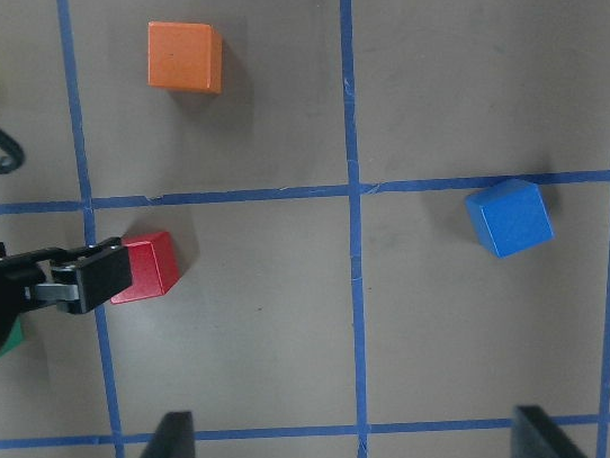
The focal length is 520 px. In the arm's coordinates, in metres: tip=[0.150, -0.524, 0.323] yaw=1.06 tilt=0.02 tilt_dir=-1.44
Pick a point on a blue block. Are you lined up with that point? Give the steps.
Blue block: pixel (509, 217)
Going straight down, the gripper lands at: (330, 250)
Gap right in the picture: about 0.143 m
Gap up in the picture: about 0.033 m
Picture right, in the arm's axes = (cos(yaw), sin(yaw)) = (cos(1.06), sin(1.06)) = (0.489, 0.872)
Picture up, in the arm's axes = (-sin(yaw), cos(yaw)) = (-0.872, 0.489)
Move = gap right * picture right + gap up * picture up = 0.143 * (0.489, 0.872) + 0.033 * (-0.872, 0.489) = (0.041, 0.141) m
Target = tip + move = (0.150, -0.524) + (0.041, 0.141) = (0.191, -0.383) m
Length of the move = sqrt(0.041^2 + 0.141^2) = 0.147 m
Lined up (within 0.02 m)? 0.147 >= 0.02, so no
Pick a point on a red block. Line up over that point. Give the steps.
Red block: pixel (154, 268)
Going straight down, the gripper lands at: (330, 250)
Gap right in the picture: about -0.148 m
Gap up in the picture: about -0.004 m
Picture right, in the arm's axes = (cos(yaw), sin(yaw)) = (cos(1.06), sin(1.06)) = (0.489, 0.872)
Picture up, in the arm's axes = (-sin(yaw), cos(yaw)) = (-0.872, 0.489)
Move = gap right * picture right + gap up * picture up = -0.148 * (0.489, 0.872) + (-0.004) * (-0.872, 0.489) = (-0.069, -0.131) m
Target = tip + move = (0.150, -0.524) + (-0.069, -0.131) = (0.081, -0.655) m
Length of the move = sqrt((-0.069)^2 + (-0.131)^2) = 0.148 m
Lined up to begin with (within 0.02 m)? 0.148 >= 0.02, so no
